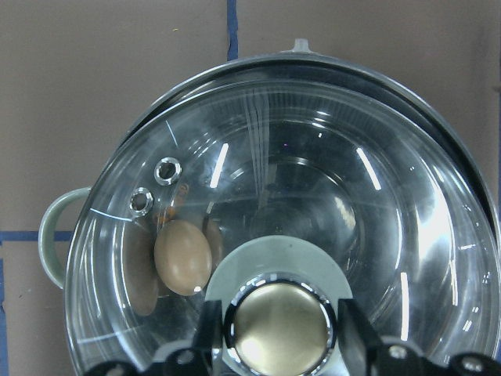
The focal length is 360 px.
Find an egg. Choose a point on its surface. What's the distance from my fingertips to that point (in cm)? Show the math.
Where the fingertips would meet: at (278, 319), depth ≈ 16.0 cm
Egg: at (183, 258), depth ≈ 24.9 cm
Forward = object depth - fingertip depth = 24.9 - 16.0 = 8.9 cm
Right of the fingertips ≈ -5.9 cm
Down from the fingertips ≈ -1.0 cm
Distance = √(forward² + right² + down²) = √(8.9² + (-5.9)² + (-1.0)²) = 10.7 cm
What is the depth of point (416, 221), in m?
0.22
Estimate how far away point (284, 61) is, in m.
0.20
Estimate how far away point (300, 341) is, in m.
0.14
